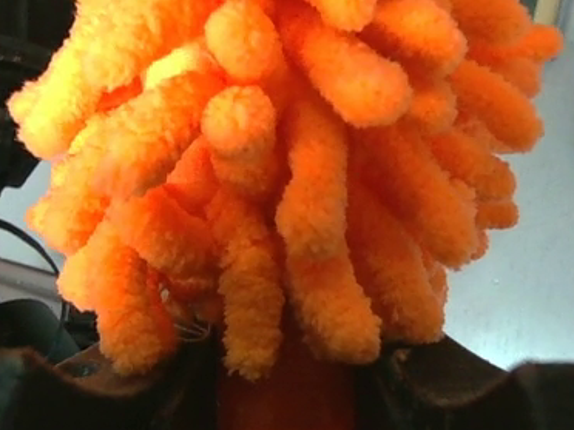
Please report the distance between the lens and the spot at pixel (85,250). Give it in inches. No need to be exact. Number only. 4
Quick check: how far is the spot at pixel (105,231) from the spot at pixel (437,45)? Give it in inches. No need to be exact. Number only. 2
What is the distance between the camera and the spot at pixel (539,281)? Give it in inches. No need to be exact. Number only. 11
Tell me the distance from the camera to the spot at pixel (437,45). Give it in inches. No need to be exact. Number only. 3
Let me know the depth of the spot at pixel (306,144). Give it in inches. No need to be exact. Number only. 3
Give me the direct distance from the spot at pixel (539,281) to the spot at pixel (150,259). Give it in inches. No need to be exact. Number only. 10
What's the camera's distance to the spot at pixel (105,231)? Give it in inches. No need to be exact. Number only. 3
